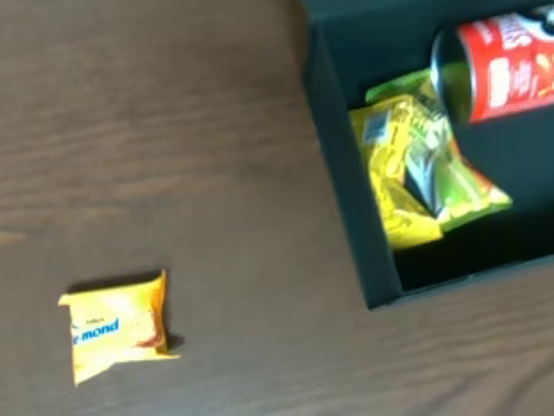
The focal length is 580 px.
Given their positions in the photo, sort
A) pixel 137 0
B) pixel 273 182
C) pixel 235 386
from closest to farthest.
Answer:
pixel 235 386 → pixel 273 182 → pixel 137 0

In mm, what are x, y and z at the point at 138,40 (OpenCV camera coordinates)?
(-106, -128, 453)

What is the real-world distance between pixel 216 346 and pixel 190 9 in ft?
0.85

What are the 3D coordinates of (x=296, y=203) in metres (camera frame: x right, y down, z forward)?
(0.014, -0.003, 0.425)

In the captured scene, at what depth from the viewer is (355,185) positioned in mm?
377

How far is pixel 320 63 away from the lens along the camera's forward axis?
38.4 centimetres

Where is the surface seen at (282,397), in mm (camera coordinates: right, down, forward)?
(3, 130, 392)

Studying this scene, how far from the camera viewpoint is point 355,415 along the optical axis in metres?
0.39

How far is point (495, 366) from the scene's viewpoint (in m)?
0.40

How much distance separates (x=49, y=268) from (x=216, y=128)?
0.516ft

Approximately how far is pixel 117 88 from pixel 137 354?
0.20m

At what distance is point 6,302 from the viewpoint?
40.2 centimetres

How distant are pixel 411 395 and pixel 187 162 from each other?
0.23m

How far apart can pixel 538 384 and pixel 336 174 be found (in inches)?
7.97

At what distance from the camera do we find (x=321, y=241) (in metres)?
0.42

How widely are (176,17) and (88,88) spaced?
0.09 metres

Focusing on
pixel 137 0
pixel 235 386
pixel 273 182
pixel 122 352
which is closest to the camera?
pixel 122 352

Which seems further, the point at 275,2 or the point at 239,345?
the point at 275,2

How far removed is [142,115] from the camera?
438 millimetres

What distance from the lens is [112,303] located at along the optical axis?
380mm

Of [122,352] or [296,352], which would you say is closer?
[122,352]

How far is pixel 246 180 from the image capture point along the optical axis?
42.8cm

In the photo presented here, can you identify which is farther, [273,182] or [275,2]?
[275,2]
